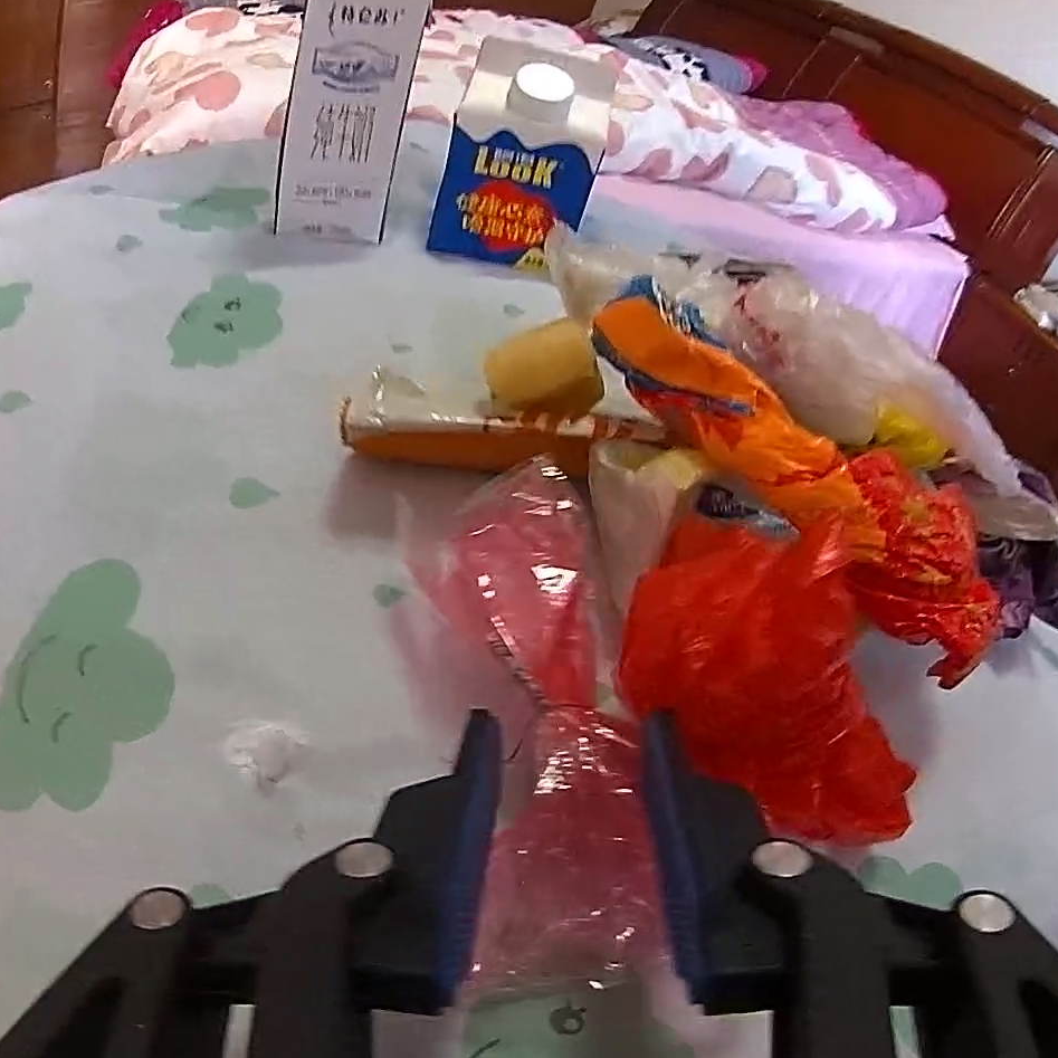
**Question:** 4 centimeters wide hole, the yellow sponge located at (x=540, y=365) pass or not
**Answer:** yes

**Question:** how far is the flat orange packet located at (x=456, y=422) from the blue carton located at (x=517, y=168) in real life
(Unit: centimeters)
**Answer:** 18.3 centimeters

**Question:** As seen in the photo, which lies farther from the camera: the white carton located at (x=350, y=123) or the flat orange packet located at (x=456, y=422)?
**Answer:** the white carton

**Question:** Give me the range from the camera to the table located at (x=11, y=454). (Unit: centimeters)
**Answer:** 15.6 centimeters

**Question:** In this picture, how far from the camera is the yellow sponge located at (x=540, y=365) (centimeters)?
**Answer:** 17.5 centimeters

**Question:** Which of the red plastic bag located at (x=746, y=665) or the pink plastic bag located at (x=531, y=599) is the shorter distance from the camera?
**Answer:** the red plastic bag

